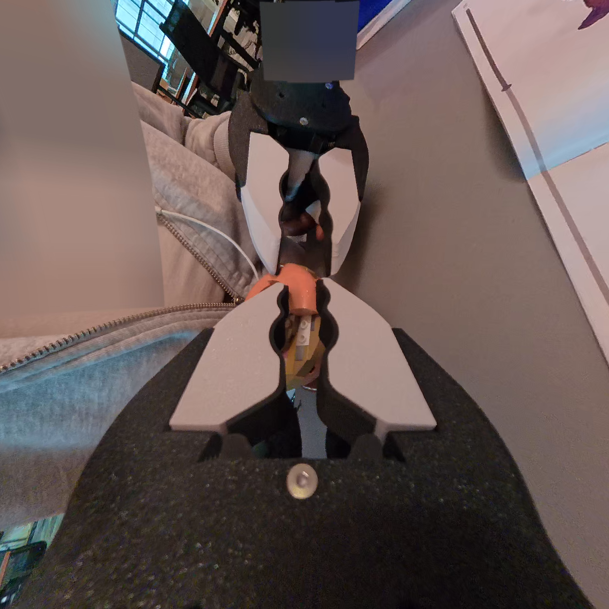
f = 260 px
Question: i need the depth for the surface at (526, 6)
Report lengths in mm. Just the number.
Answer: 169

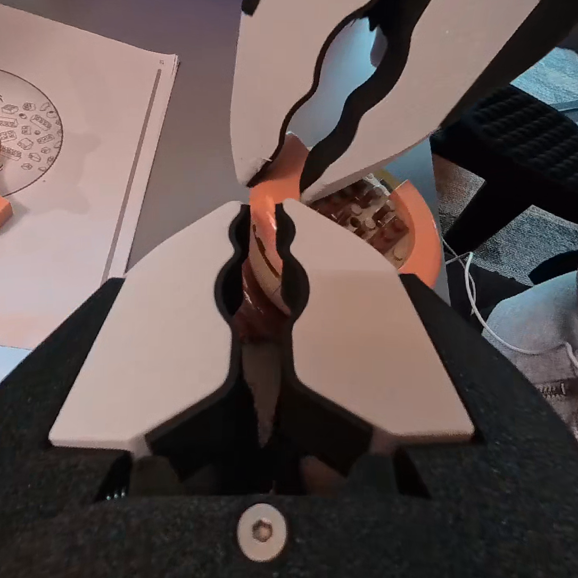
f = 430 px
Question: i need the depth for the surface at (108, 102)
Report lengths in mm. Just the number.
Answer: 227

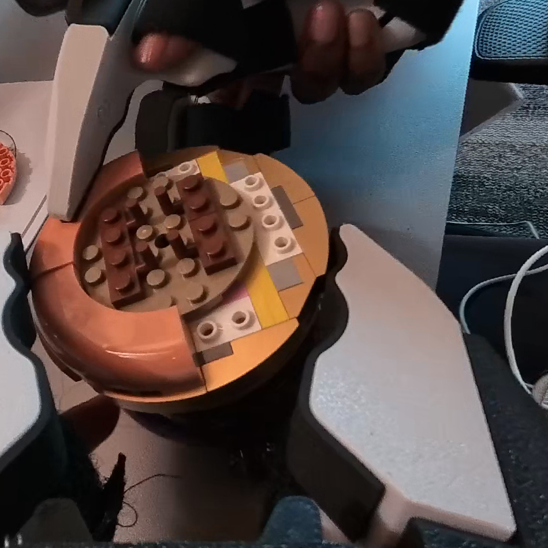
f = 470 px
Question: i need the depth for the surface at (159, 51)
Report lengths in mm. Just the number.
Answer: 131

